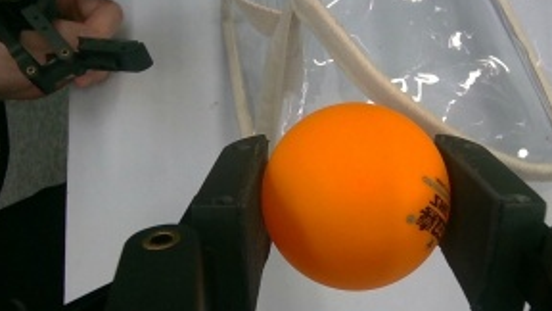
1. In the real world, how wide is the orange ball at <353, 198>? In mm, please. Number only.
42
